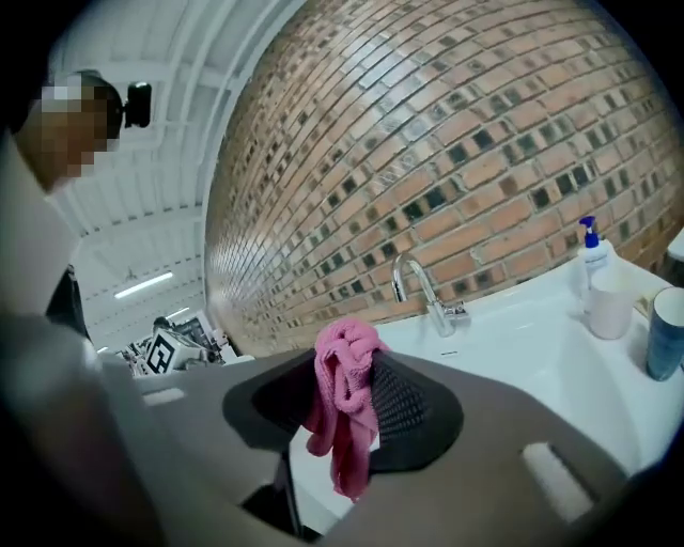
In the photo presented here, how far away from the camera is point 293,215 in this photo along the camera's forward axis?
2.173 feet

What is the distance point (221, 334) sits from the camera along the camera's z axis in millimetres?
2924

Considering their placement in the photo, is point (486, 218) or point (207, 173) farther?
point (207, 173)

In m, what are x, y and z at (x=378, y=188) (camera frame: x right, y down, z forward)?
(0.100, -0.233, 0.432)

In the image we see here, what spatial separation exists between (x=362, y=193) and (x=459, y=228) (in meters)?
0.29

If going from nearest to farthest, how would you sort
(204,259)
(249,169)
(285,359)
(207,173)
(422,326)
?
(285,359) < (422,326) < (249,169) < (207,173) < (204,259)

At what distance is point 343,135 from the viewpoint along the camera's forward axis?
0.43 meters

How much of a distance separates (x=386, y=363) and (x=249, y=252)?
3.885ft

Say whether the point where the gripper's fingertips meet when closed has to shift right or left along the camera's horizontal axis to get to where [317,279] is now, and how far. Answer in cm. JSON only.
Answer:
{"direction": "left", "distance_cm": 10.8}

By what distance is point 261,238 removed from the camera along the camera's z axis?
0.88m

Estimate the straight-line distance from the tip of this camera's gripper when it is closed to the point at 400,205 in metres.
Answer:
0.42

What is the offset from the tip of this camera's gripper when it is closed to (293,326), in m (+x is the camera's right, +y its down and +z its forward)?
(-0.323, 0.318, 0.884)

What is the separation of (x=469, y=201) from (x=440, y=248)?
0.14 meters

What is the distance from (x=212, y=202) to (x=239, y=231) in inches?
30.17

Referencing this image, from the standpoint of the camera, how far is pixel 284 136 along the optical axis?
55.3cm

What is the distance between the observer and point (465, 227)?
0.34 meters

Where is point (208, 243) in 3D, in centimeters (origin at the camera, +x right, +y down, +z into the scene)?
(-180.6, -35.2, 177.4)

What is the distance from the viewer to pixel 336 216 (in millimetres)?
545

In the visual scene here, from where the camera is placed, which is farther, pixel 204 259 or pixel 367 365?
pixel 204 259

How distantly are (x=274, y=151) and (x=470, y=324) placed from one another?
0.98 m

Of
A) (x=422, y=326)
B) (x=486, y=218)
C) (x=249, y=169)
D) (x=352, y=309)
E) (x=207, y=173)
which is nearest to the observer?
(x=486, y=218)

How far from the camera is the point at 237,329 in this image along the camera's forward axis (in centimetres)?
220.4

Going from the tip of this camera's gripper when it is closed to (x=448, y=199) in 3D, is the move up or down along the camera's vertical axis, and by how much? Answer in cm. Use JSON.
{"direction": "up", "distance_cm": 22.5}

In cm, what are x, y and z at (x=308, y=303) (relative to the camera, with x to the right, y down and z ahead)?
(-18.3, 17.7, 80.4)

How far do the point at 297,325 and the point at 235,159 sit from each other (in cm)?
116.3

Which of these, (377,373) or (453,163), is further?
(453,163)

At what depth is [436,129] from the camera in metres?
0.29
